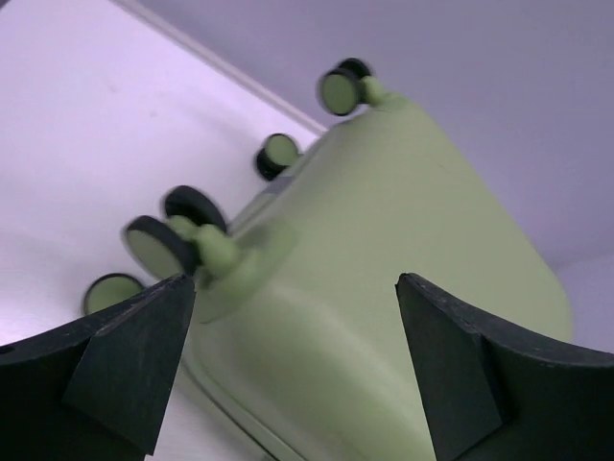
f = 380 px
From the viewpoint of this shot, is the surface at 252,191 under 22 centimeters away? (yes/no)
no
Looking at this photo, is the surface at 436,51 farther from the camera than the surface at 117,345? (yes/no)
yes
Tell me how far into the scene the surface at 108,94 sits, measured from the camera. Roughly is fine.
45 centimeters
What is the depth value of the surface at 106,116? Roughly is fine.
44 centimeters
What distance separates the surface at 199,139 from the camera? Roughly is fine.
50 centimeters
Where along the depth axis is the surface at 217,78, counting from the camera? Roughly is fine.
56 centimeters
Roughly how far is the surface at 108,94 from the surface at 106,116 in the actual scene? Roughly is fine.
3 centimeters
